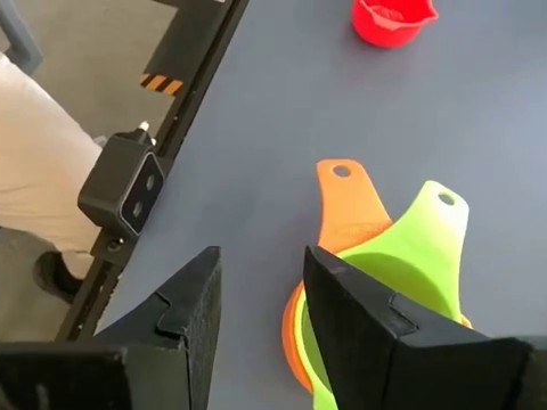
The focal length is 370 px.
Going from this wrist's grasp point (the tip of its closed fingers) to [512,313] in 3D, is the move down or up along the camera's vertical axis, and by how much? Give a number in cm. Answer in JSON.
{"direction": "down", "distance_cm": 5.2}

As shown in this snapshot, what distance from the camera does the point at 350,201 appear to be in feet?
0.706

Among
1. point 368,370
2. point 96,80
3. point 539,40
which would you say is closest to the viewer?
point 368,370

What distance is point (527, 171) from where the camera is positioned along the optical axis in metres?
0.299

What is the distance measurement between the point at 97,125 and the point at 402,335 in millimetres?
1183

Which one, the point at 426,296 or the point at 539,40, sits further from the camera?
the point at 539,40

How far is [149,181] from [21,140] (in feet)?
1.122

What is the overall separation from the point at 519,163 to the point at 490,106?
5.1 centimetres

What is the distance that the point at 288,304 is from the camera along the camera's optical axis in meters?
0.222

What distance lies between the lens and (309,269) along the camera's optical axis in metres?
0.106

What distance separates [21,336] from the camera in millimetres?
899

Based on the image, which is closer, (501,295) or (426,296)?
(426,296)

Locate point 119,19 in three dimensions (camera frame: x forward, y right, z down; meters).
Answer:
(1.226, -0.527, -0.634)

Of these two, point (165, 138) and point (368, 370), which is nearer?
point (368, 370)

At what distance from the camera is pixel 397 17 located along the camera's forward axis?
31.8 cm

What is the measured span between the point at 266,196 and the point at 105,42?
1203 mm

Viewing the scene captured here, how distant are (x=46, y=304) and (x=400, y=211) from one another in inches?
38.90

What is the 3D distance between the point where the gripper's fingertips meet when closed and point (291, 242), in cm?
14.3

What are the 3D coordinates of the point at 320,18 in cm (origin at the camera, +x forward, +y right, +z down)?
(32.3, 3.9, -15.8)

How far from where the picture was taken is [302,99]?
0.956 ft

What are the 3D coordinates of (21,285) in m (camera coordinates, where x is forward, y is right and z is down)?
(0.941, -0.681, 0.218)

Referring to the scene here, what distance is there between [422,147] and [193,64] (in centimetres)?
18.6

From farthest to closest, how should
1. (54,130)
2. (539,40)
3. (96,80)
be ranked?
(96,80)
(54,130)
(539,40)

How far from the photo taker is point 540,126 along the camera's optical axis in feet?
1.038

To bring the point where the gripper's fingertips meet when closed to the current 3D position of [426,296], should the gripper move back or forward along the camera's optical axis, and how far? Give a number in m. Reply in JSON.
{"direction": "forward", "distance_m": 0.085}

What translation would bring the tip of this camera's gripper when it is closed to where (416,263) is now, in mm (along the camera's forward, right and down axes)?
(83, 71, 10)

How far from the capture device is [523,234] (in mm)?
280
